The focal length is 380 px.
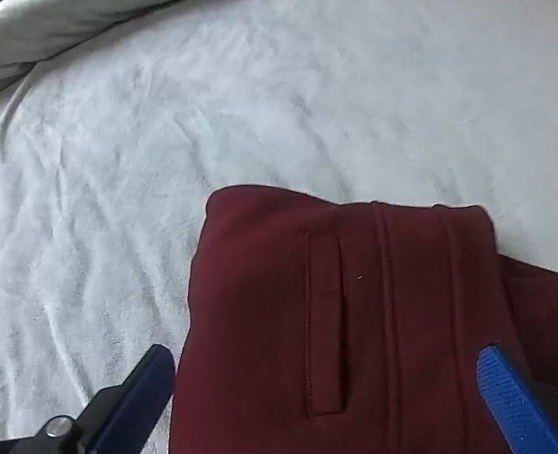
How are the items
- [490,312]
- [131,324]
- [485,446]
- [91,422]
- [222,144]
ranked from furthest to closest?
[222,144], [131,324], [490,312], [485,446], [91,422]

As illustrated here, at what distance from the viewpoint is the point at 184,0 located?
0.55 m

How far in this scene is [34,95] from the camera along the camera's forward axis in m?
0.41

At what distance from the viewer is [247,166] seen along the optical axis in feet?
1.13

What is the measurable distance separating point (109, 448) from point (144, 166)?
0.31 m

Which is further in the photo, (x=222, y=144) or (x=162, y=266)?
(x=222, y=144)

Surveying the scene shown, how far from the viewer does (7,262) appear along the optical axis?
281 millimetres

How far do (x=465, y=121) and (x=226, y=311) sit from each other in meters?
0.35

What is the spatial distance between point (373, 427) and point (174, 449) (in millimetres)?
109

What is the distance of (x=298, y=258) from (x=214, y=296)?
0.06m

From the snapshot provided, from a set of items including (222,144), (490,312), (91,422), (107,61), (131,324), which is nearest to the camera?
(91,422)

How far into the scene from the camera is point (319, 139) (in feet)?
1.19

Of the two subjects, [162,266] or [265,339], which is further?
[162,266]

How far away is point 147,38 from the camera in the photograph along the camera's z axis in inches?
18.79

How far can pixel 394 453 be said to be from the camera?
0.16 meters

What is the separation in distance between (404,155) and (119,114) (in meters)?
0.31

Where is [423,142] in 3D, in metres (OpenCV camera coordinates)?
(0.148, -0.089, 0.367)

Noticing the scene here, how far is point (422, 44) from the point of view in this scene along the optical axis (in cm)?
49.2

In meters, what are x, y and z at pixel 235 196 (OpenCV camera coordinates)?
(-0.032, -0.022, 0.277)

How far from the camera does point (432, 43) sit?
49.5cm

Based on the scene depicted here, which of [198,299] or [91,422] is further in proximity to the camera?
[198,299]

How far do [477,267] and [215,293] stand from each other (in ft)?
0.55

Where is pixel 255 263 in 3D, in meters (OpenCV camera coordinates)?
(-0.014, 0.022, 0.229)
